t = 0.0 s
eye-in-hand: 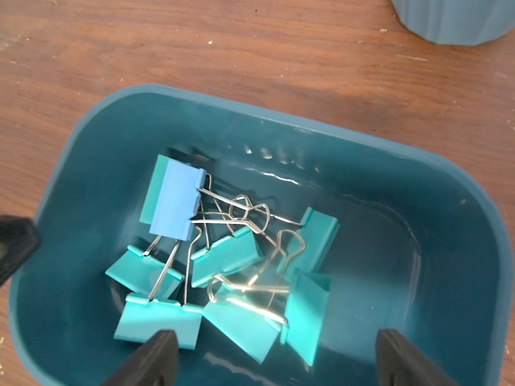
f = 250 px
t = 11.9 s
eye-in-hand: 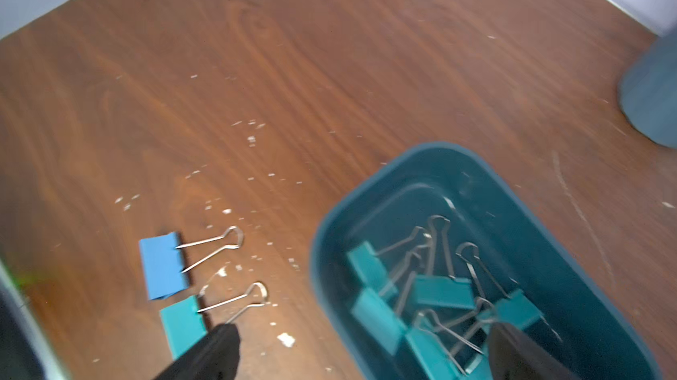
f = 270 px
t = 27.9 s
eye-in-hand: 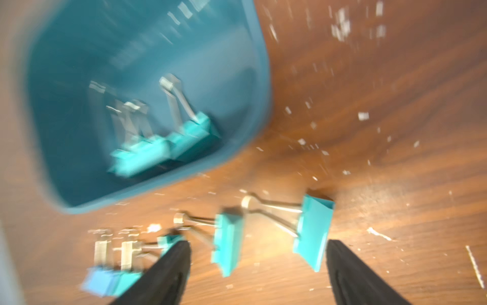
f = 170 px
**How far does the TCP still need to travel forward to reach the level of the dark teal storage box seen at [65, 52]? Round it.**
15 cm

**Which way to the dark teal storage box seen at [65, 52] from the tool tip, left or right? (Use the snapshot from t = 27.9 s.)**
left

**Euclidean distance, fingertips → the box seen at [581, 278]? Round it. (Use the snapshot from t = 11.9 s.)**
19 cm

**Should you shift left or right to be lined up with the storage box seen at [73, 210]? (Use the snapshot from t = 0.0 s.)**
left

